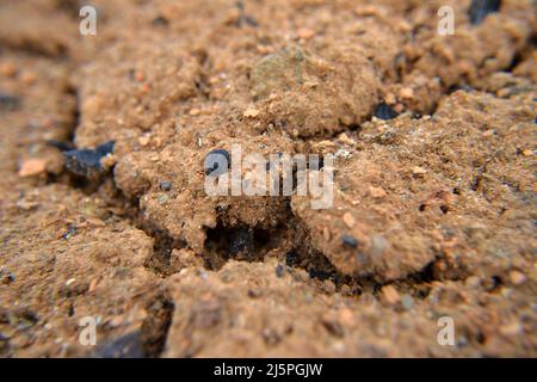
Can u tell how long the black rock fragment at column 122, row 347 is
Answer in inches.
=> That's around 0.5 in.
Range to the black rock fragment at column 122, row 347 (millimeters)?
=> I'd say 117 mm.
